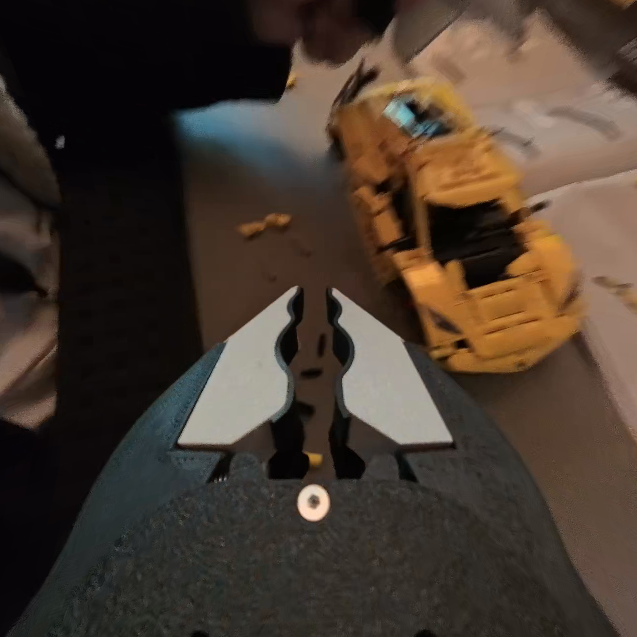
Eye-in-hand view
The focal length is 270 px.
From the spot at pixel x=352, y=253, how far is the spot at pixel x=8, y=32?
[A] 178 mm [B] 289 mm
[B] 289 mm
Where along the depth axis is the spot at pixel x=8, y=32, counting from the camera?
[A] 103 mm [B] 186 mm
[B] 186 mm
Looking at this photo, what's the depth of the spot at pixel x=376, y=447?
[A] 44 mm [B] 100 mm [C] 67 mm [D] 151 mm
[C] 67 mm
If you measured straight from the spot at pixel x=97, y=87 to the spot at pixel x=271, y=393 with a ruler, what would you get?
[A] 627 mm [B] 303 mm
[B] 303 mm
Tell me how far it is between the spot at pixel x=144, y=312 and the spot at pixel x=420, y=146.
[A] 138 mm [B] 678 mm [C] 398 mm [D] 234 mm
[D] 234 mm
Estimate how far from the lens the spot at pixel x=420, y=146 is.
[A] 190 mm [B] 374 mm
[A] 190 mm
